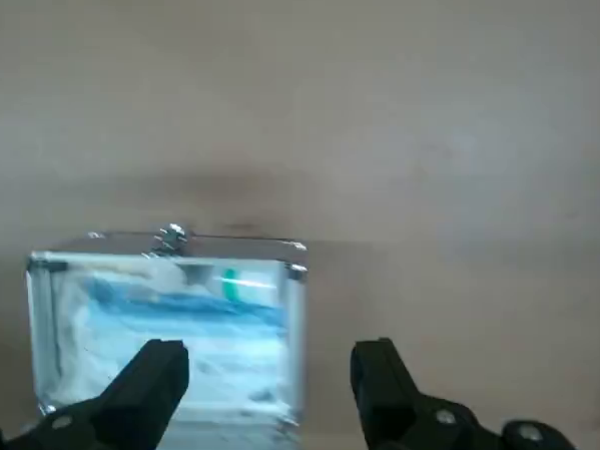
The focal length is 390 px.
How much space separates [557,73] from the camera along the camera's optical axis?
42.6cm

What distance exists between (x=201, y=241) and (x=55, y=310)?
0.15 metres

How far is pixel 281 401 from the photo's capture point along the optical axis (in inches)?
14.35

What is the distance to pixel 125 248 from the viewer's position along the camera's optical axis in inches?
14.77

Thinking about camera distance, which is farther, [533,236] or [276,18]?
[533,236]

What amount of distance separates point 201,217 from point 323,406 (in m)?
0.28

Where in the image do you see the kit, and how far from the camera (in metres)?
(167, 323), 0.364 metres

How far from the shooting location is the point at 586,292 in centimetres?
45.9

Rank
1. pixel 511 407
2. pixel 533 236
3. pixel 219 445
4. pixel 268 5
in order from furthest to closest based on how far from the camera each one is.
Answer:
pixel 511 407 > pixel 533 236 > pixel 268 5 > pixel 219 445

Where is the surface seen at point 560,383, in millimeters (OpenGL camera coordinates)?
(321, -195, -476)

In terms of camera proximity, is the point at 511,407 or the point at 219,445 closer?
the point at 219,445

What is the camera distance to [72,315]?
366mm

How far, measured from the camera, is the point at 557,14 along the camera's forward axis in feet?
1.37

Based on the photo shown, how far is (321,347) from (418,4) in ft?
1.33

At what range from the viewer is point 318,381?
479 mm

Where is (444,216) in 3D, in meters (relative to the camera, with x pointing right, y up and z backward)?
(0.166, 0.009, -0.449)

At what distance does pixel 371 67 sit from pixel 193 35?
199 millimetres

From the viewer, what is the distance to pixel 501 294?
0.46m
